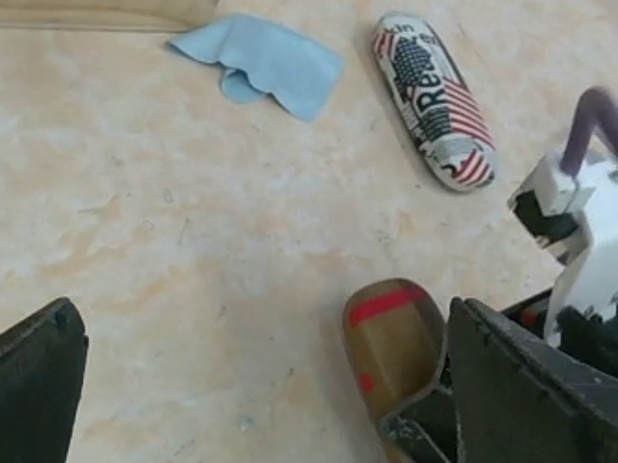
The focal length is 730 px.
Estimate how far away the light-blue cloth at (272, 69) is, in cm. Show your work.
Real size ≈ 11.3 cm
Edge pixels: (189, 33), (328, 93)
Size in pixels = √((328 - 189)² + (93 - 33)²) = 151 px
Distance from the camera = focal length · real size / size in pixels = 730 · 11.3 / 151 = 54.6 cm
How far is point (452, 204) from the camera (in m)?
0.548
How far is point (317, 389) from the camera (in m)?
0.430
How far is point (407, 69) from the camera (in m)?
0.553
